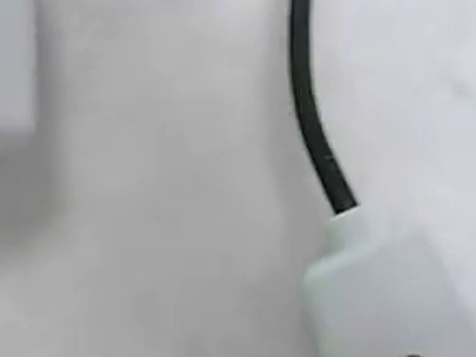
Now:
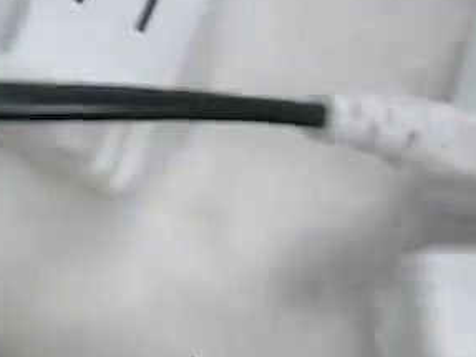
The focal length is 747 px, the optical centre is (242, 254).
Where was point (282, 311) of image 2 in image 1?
out of view
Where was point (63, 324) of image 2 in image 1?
out of view
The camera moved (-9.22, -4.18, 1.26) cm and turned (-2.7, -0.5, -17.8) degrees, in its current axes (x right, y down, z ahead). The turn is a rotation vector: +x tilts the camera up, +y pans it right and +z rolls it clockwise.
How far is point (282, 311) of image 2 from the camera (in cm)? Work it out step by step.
In image 1: out of view, so can't triangulate
Depth by eye ~ 16.3 cm
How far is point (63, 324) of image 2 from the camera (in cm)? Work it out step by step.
In image 1: out of view, so can't triangulate
Depth by eye ~ 16.7 cm
